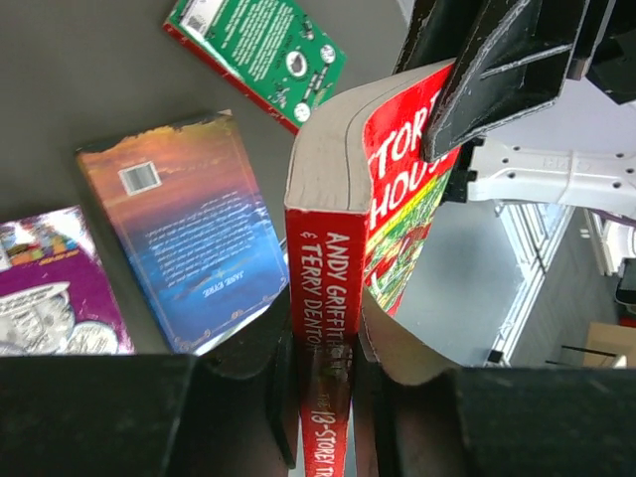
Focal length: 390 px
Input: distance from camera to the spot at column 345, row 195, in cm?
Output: About 7.2cm
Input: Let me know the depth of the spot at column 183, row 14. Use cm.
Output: About 37.5cm
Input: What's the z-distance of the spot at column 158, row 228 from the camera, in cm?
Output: About 35.8cm
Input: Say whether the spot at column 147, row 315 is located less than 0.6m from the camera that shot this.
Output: Yep
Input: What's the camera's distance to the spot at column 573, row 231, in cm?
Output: About 118.8cm
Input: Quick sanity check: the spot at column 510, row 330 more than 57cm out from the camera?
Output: Yep
